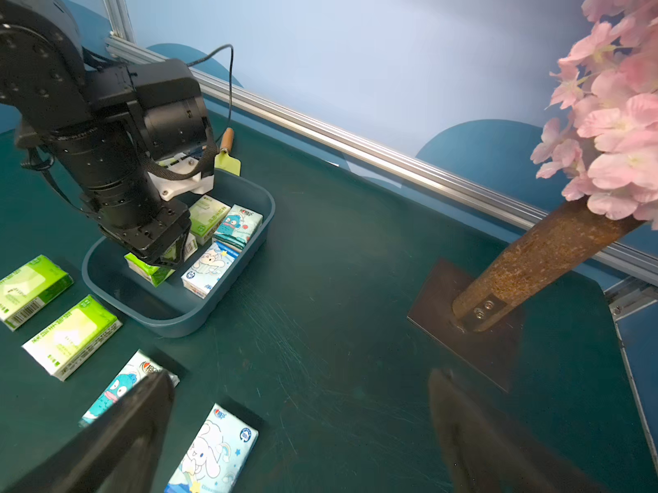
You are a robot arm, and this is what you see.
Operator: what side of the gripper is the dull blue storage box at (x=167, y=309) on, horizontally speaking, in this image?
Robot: left
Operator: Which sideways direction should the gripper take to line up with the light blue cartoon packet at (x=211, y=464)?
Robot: left
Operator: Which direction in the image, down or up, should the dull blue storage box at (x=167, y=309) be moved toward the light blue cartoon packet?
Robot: down
